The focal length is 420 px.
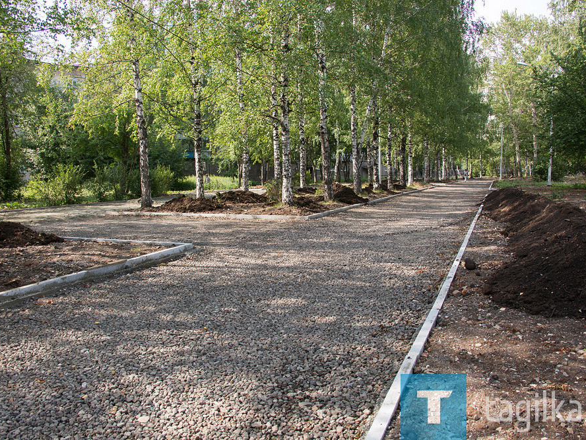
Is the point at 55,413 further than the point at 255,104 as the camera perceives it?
No

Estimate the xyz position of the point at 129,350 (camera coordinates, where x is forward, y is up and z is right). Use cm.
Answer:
(390, -119, -149)

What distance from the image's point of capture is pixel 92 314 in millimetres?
4924

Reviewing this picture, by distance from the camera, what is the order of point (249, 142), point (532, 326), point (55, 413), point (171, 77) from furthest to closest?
point (249, 142) → point (171, 77) → point (532, 326) → point (55, 413)

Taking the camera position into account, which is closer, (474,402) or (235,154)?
(474,402)

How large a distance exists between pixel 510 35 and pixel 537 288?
5181cm

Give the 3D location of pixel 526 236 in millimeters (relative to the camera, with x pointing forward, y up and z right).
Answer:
(7980, -320, 4443)

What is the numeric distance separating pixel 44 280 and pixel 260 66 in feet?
38.6

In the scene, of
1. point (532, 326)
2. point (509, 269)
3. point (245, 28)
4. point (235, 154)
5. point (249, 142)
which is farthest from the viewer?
point (235, 154)

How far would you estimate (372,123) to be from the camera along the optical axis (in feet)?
85.5

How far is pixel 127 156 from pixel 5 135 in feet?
22.9

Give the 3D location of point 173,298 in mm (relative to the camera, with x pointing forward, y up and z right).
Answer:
(5533, -1023, -1551)

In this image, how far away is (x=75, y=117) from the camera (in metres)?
17.1

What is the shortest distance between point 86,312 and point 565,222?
7.25 m

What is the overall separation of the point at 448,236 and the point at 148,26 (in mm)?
13071

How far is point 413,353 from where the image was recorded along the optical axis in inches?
143

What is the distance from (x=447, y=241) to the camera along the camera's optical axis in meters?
9.72

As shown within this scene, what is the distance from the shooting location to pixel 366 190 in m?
25.4

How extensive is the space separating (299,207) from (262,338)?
38.1ft

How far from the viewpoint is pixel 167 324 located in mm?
4576

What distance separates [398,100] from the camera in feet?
81.4

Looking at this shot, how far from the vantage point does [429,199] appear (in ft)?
81.2

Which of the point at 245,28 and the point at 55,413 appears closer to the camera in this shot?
the point at 55,413
